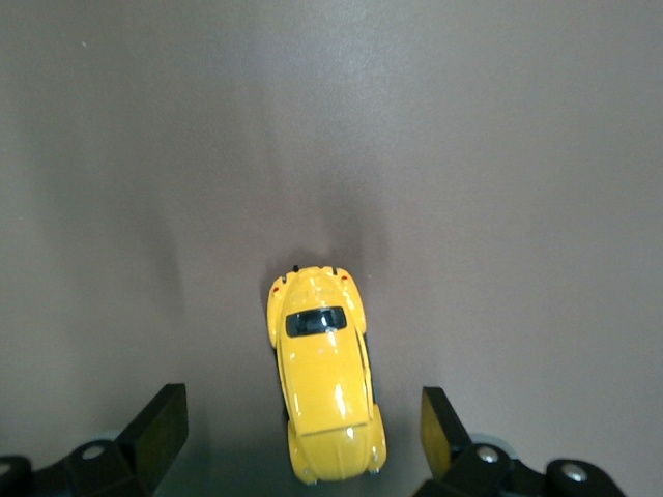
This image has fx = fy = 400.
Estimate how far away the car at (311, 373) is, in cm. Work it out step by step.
Actual size ≈ 4.0 cm
Edge pixels: (280, 379), (369, 364)
Apparent size = sqrt((369 - 280)^2 + (379 - 364)^2) = 90 px
Distance from the camera = focal length * actual size / apparent size = 400 * 4.0 / 90 = 17.8 cm
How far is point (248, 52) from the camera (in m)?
0.191
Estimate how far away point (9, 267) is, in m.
0.192
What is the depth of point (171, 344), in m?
0.200
